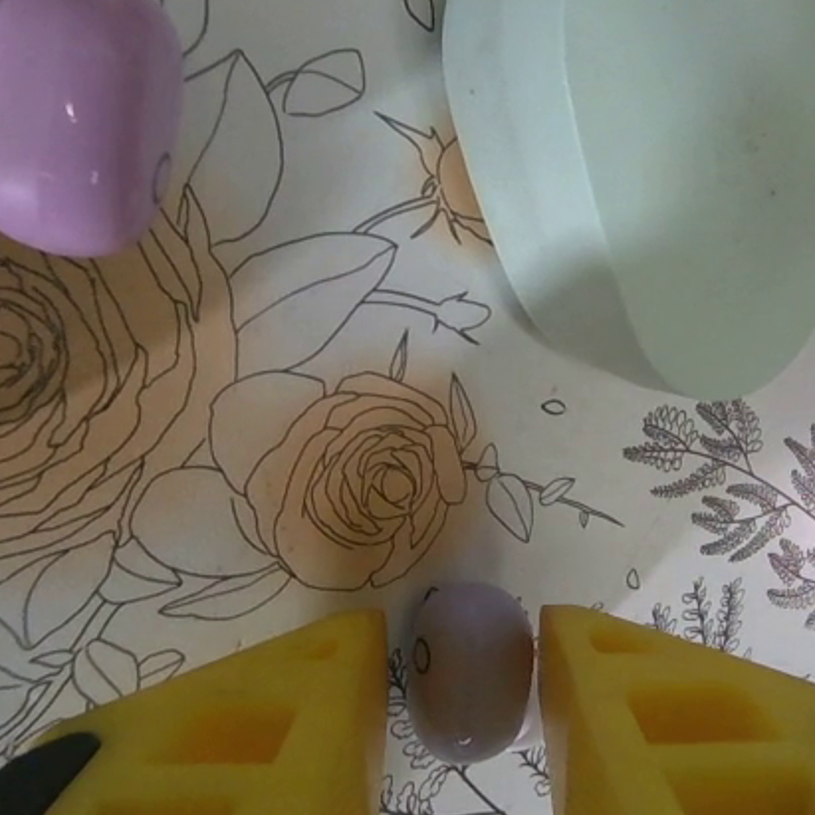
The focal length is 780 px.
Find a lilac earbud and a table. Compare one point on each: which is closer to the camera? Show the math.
Lilac earbud: pixel (470, 673), depth ≈ 9.0 cm
Table: pixel (708, 530), depth ≈ 13.1 cm
Comparison: 9.0 < 13.1
Closer: lilac earbud
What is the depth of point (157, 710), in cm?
6.7
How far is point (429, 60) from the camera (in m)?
0.085
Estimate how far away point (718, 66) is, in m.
0.072
